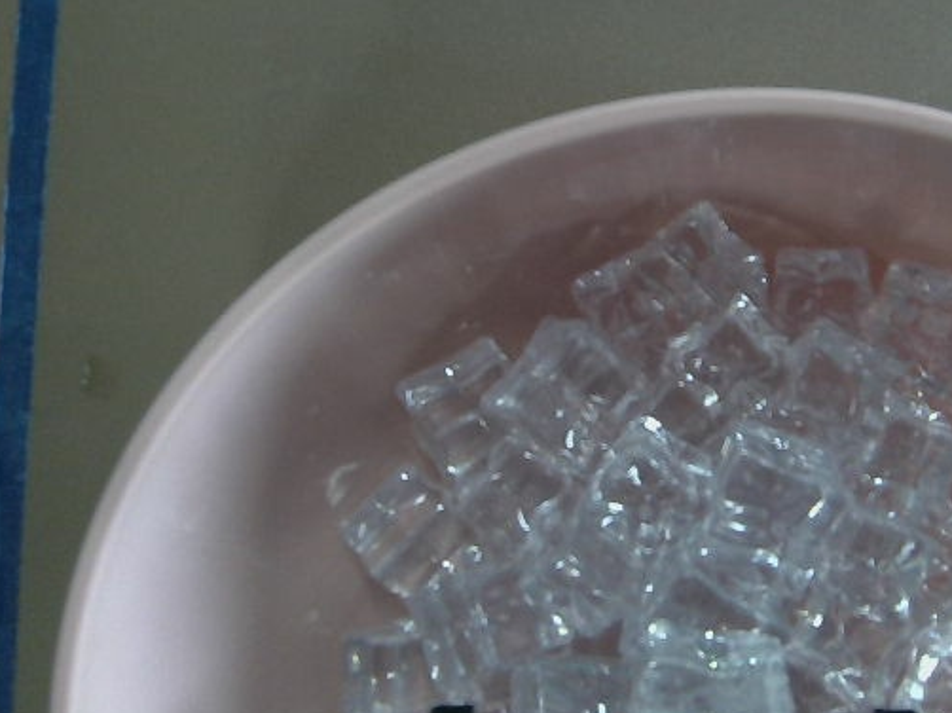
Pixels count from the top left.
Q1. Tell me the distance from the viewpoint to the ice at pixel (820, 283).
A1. 177 mm

